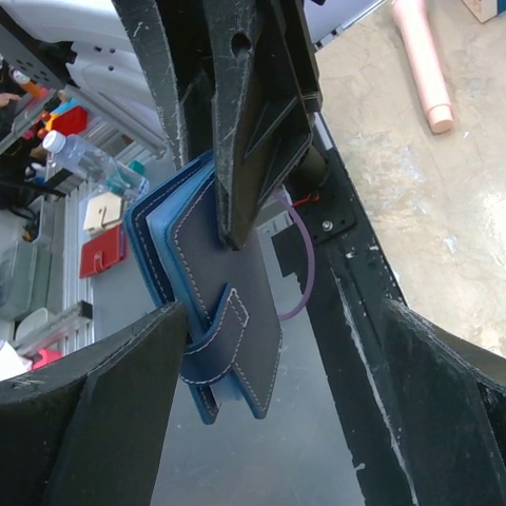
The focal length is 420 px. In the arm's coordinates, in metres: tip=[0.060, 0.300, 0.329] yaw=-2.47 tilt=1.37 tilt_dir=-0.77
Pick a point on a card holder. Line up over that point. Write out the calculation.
Card holder: pixel (229, 316)
Going straight down, the gripper lands at: (456, 402)
Offset right in the picture ≈ -0.025 m
Offset up in the picture ≈ 0.002 m
Picture right, in the arm's axes = (cos(yaw), sin(yaw)) = (cos(-2.47), sin(-2.47)) = (-0.783, -0.622)
Picture up, in the arm's axes = (-sin(yaw), cos(yaw)) = (0.622, -0.783)
Move = offset right · picture right + offset up · picture up = -0.025 · (-0.783, -0.622) + 0.002 · (0.622, -0.783) = (0.021, 0.014) m
Goal = tip + move = (0.060, 0.300) + (0.021, 0.014) = (0.081, 0.314) m
Length of the move = √(0.021² + 0.014²) = 0.025 m
Already lined up (within 0.02 m)? 0.025 ≥ 0.02, so no
